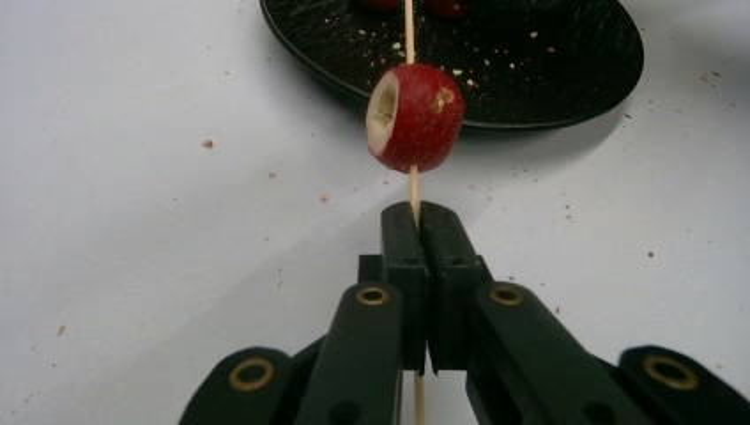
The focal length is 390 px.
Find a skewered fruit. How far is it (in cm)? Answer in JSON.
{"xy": [416, 115], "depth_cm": 8.6}
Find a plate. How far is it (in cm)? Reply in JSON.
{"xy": [547, 71], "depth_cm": 20.0}
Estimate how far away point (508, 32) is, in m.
0.22
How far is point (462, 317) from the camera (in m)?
0.07
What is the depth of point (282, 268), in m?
0.14
